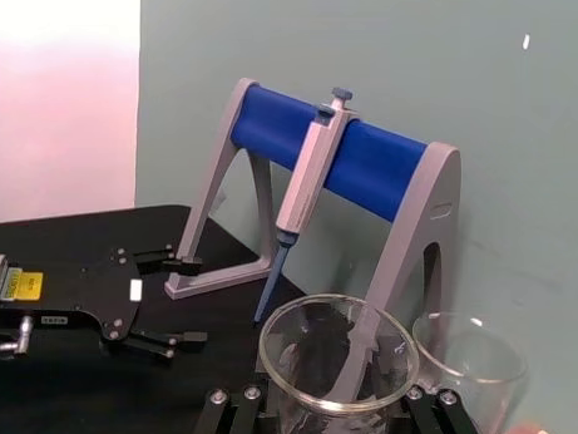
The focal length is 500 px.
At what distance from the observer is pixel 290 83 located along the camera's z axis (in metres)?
0.65

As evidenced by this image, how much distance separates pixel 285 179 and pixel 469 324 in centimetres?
33.0

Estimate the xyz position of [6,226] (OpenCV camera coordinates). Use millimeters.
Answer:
(-406, 13, 722)

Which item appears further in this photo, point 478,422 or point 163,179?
point 163,179

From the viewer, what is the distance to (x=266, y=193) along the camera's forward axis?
646mm

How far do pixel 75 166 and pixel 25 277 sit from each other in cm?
75.1

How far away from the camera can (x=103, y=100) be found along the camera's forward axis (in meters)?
1.04

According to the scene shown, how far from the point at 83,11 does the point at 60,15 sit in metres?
0.04

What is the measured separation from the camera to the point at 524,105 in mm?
406

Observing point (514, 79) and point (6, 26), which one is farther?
point (6, 26)

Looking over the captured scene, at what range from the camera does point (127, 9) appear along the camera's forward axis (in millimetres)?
991

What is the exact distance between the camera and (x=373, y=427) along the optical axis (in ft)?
0.48

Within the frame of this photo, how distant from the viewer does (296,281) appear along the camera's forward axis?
69.6 centimetres

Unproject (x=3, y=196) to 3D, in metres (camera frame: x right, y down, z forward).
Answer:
(-0.572, -0.042, 1.001)

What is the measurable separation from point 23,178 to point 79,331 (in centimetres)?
60.1

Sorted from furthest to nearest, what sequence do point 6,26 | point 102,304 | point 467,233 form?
point 6,26 → point 467,233 → point 102,304

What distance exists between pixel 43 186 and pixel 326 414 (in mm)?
1042

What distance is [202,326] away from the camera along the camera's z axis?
1.894ft

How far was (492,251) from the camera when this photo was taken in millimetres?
451

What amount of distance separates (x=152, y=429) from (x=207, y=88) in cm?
56.7

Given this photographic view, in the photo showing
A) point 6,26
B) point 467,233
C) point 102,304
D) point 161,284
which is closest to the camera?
point 102,304

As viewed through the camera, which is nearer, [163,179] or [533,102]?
[533,102]

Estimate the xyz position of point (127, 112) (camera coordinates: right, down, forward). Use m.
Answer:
(-0.351, -0.228, 1.077)
